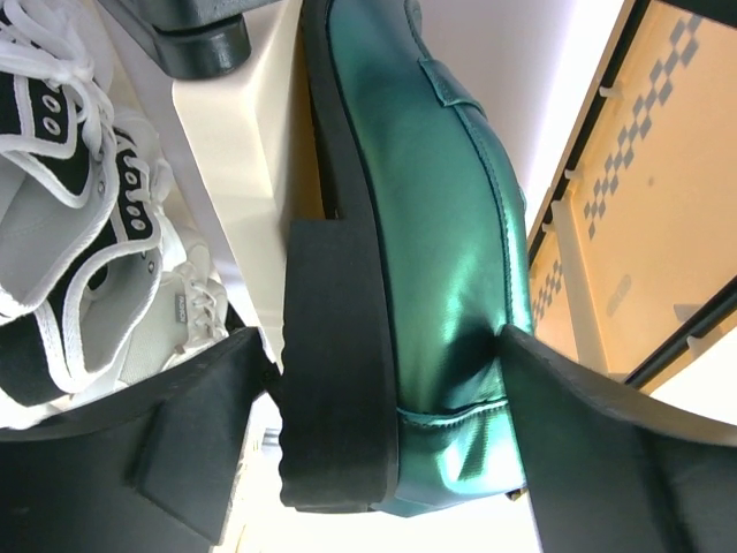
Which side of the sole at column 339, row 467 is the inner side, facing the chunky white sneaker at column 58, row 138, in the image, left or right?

left

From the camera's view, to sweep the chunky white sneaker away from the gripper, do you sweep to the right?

no

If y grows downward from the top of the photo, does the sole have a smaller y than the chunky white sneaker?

no

